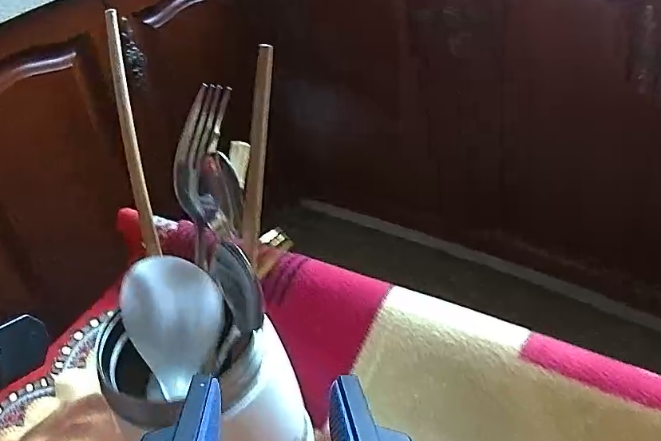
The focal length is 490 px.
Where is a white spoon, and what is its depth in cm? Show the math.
Pixel: (171, 303)
Opposite edges: (143, 259), (203, 363)
Apparent size = sqrt((203 - 143)**2 + (363 - 259)**2) = 120 px
True size ~ 5.8 cm
Depth = focal length * true size / apparent size = 490 * 5.8 / 120 = 23.7 cm
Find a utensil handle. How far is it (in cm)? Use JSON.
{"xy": [259, 125], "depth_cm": 20.8}
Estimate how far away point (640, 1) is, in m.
0.509
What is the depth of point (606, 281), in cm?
85.0
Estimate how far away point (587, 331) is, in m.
0.866
